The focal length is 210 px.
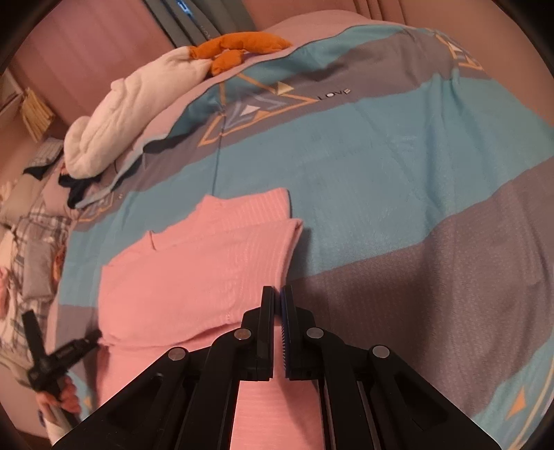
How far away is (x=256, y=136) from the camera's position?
31.8 cm

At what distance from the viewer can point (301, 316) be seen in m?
0.093

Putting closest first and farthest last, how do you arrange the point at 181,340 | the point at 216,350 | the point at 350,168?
the point at 216,350 < the point at 181,340 < the point at 350,168

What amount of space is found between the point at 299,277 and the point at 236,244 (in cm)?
6.8

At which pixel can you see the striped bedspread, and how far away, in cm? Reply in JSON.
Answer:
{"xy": [415, 173], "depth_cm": 18.0}

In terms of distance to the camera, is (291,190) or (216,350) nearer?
(216,350)

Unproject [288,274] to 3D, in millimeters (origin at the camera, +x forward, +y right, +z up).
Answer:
(185, 11, -32)

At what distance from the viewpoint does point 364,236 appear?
174mm

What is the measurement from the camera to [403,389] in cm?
4.9

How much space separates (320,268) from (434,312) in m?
0.102

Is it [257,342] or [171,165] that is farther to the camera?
[171,165]

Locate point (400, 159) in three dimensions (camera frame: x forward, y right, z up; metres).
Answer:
(0.195, 0.135, 0.086)

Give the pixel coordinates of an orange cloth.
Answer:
(239, 45)

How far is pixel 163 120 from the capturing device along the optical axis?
0.415m

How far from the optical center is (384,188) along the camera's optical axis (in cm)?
18.7

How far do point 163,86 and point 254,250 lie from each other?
1.833 feet

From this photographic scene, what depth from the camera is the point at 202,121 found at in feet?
1.377

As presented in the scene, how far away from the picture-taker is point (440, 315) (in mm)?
114

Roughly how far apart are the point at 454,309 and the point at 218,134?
438 mm

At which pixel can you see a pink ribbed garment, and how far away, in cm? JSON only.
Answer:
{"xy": [194, 270], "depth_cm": 21.3}
